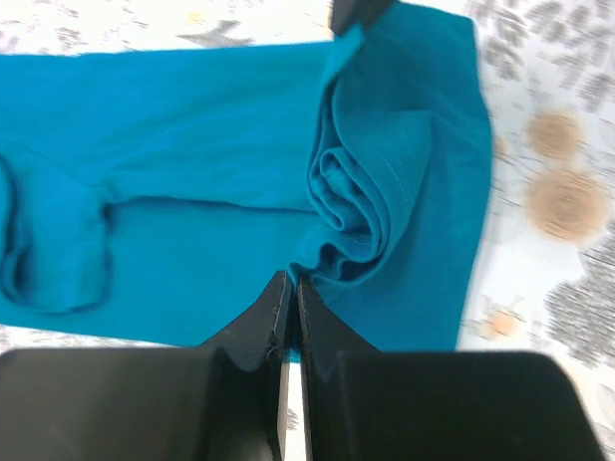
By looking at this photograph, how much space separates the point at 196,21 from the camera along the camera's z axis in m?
0.280

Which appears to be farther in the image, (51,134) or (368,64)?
(51,134)

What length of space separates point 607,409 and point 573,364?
26 millimetres

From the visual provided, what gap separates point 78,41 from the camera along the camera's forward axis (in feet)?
0.957

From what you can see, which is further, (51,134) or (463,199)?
(51,134)

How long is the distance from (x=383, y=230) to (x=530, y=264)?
0.124m

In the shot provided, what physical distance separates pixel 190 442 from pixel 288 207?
0.212 meters

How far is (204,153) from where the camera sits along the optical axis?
0.252 metres

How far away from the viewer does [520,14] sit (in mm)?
249

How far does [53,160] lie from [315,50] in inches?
7.72

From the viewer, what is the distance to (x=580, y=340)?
21.5 cm

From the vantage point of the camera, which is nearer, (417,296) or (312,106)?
(417,296)

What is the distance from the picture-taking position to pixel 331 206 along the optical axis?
151 millimetres

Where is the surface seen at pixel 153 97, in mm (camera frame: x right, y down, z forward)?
(-106, -92, 265)

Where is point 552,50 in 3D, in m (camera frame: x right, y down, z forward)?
(0.150, -0.111, 0.243)

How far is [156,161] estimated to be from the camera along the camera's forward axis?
256 millimetres

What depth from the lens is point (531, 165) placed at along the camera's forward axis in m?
0.233

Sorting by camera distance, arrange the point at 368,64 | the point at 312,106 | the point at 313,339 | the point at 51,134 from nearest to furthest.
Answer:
the point at 313,339 → the point at 368,64 → the point at 312,106 → the point at 51,134

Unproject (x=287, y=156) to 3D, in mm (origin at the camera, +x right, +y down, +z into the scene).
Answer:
(-12, -46, 244)

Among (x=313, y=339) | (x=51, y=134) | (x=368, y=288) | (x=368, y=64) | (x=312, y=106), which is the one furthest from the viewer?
(x=51, y=134)

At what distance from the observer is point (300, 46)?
0.840ft

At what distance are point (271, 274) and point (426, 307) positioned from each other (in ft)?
0.298

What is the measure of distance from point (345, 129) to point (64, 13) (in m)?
0.279
